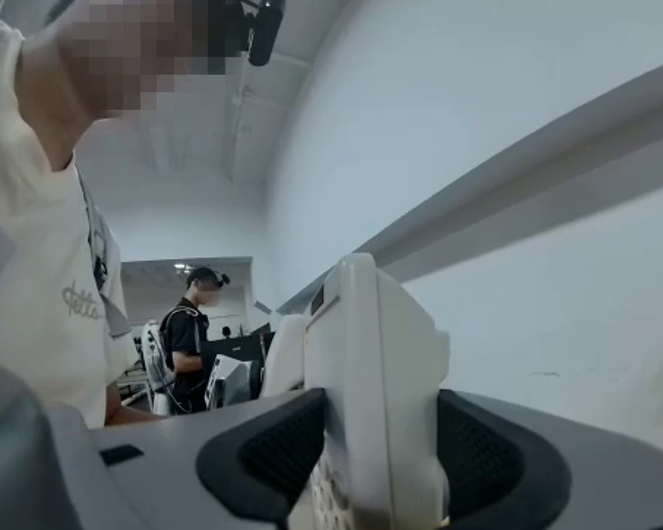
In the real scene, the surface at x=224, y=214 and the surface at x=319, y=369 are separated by 3.16 meters, point to point.
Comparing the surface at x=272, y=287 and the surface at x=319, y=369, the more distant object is the surface at x=272, y=287.
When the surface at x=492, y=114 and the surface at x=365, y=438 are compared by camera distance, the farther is the surface at x=492, y=114.
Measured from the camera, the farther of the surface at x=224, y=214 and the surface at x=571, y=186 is the surface at x=224, y=214.
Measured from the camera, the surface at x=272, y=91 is 1.77 meters away.
